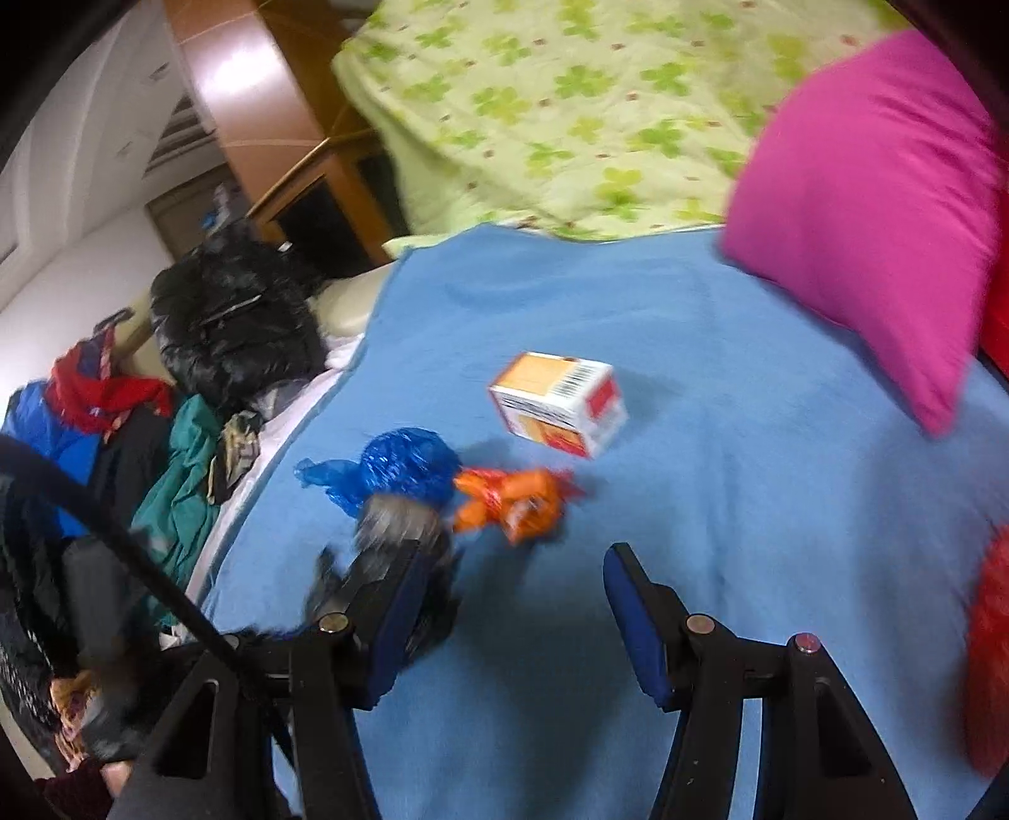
Q: is the box over 3 cm wide
A: Yes
Q: Need the farther of the box and the green quilt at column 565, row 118 from the camera.
A: The green quilt
Q: What is the true 3D distance from the green quilt at column 565, row 118 to the box at column 562, row 402?
A: Roughly 79.7 cm
